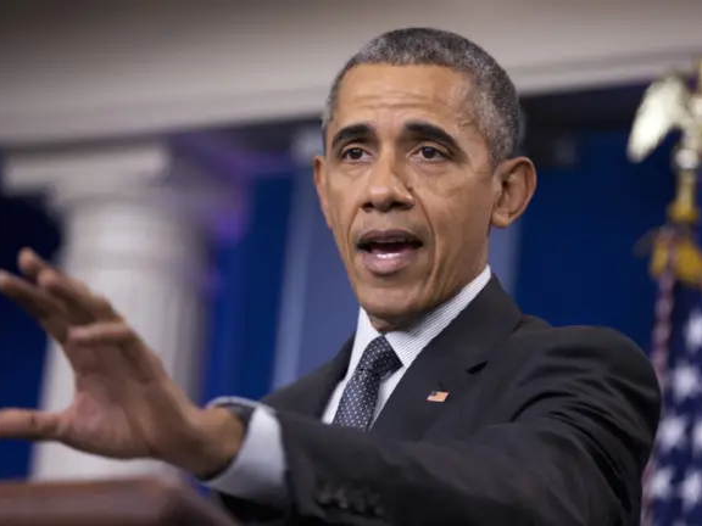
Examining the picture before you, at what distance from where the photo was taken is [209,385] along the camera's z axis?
1394 centimetres

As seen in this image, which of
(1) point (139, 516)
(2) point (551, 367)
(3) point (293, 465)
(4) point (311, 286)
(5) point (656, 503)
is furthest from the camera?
(4) point (311, 286)

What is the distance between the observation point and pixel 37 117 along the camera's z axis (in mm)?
13741

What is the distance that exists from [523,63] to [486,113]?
7659mm

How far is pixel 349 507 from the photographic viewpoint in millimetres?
3021

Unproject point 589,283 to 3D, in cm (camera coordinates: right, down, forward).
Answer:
(84, 7, 1184)

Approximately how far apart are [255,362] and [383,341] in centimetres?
868

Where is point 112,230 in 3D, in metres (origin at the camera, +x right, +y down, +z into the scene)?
(-0.95, -0.13, 13.46)

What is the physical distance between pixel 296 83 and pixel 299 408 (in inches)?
336

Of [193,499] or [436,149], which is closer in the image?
[193,499]

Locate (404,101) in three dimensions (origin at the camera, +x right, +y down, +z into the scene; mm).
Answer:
(66, -200, 4180)

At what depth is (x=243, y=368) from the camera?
12.8 metres

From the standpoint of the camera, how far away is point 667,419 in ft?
35.3

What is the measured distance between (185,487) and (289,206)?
428 inches

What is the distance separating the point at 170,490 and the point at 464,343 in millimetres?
1656

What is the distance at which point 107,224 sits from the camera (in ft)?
44.2

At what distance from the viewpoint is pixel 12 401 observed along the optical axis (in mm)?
14756

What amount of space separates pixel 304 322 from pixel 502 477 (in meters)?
9.23

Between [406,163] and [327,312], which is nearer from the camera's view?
[406,163]

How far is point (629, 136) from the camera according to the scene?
484 inches

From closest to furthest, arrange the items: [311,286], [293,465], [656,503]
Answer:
[293,465] → [656,503] → [311,286]

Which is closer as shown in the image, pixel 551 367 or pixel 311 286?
pixel 551 367

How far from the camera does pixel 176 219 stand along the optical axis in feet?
44.7
